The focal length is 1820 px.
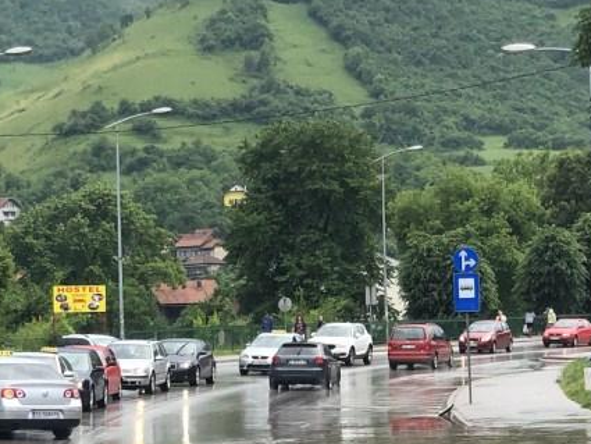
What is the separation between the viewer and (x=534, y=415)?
1390 inches

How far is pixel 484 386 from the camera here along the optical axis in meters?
48.6

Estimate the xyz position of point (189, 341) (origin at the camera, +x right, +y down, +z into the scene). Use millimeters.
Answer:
(-3447, 3900, 59271)

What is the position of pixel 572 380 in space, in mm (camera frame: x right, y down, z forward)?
(7122, 4080, 46774)

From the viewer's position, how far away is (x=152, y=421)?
37.9m

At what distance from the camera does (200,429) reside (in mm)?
34189

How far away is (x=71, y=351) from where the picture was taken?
45650 mm

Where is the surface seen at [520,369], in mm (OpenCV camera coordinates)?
(7669, 5018, 61874)

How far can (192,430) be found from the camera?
33751 millimetres

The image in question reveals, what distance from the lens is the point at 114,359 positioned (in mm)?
51067

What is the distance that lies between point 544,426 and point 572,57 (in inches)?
264

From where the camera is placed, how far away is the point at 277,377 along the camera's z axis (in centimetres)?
5337

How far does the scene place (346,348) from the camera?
75.3m
